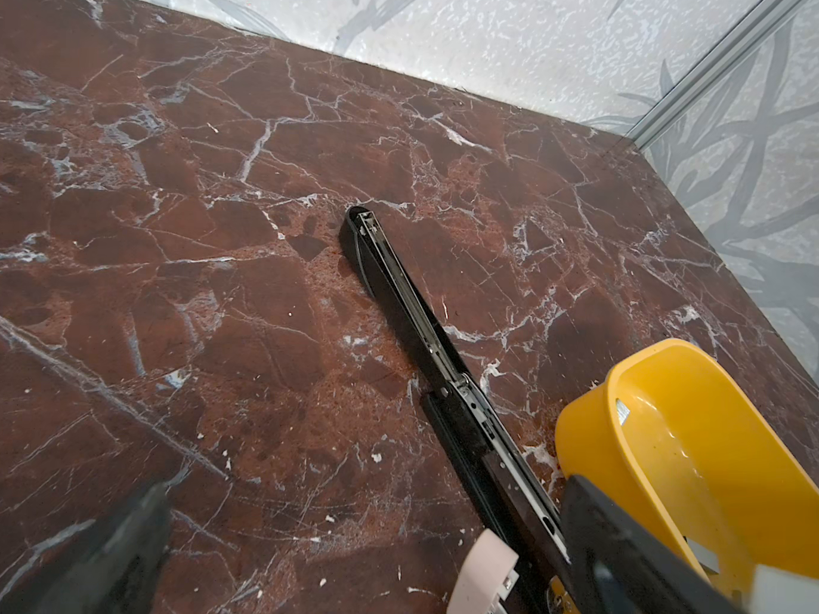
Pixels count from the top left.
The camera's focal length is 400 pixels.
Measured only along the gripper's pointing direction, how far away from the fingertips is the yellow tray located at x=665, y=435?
18.5 cm

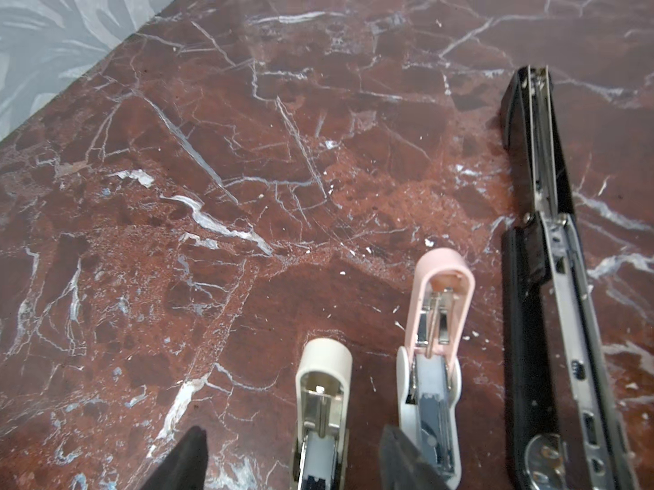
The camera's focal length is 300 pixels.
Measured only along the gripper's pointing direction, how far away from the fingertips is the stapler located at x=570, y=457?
1.8 cm

